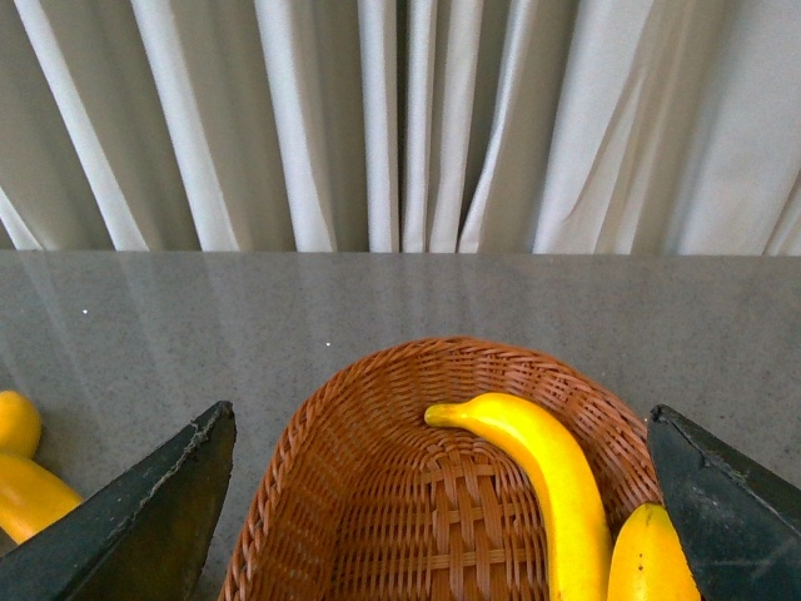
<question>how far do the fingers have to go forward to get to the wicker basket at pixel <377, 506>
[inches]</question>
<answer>Roughly 5.8 inches ahead of the tips.</answer>
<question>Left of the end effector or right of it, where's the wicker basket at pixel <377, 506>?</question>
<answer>The answer is left.</answer>
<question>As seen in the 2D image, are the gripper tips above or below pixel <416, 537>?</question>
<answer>In the 2D image, the gripper tips are above pixel <416, 537>.</answer>
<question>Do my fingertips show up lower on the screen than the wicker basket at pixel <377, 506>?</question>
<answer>No.</answer>
